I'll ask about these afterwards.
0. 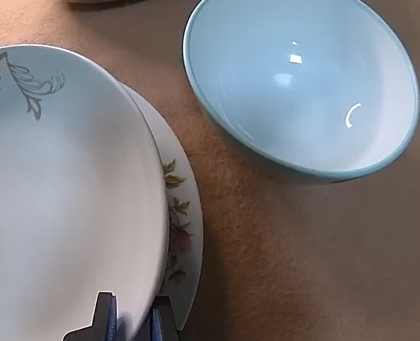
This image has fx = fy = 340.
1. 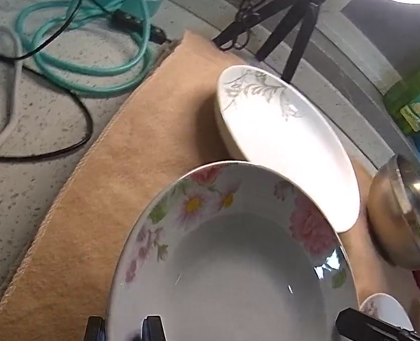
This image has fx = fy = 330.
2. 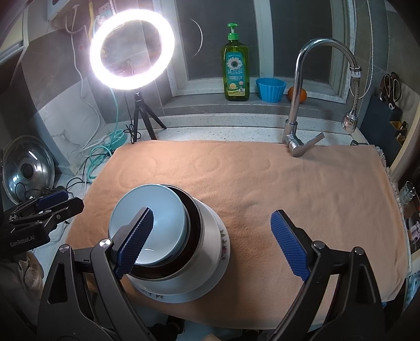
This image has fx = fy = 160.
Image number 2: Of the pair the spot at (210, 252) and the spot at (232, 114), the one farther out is the spot at (232, 114).
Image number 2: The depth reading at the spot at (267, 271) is 215 millimetres.
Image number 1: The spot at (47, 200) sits 198 millimetres from the camera.
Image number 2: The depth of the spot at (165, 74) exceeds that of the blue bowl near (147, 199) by 368 millimetres.
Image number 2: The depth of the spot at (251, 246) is 252 millimetres.
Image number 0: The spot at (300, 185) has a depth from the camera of 176 millimetres.
